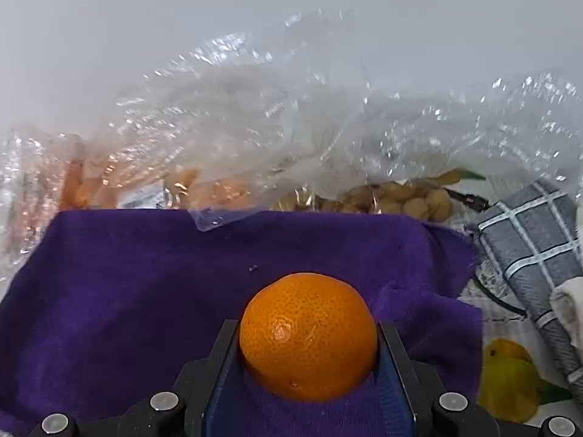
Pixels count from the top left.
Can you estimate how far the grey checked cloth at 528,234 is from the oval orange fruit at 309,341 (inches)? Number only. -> 8.6
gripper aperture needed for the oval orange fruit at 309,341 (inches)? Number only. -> 1.6
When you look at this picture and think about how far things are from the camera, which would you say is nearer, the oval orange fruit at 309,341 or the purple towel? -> oval orange fruit
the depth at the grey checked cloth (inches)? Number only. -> 9.5
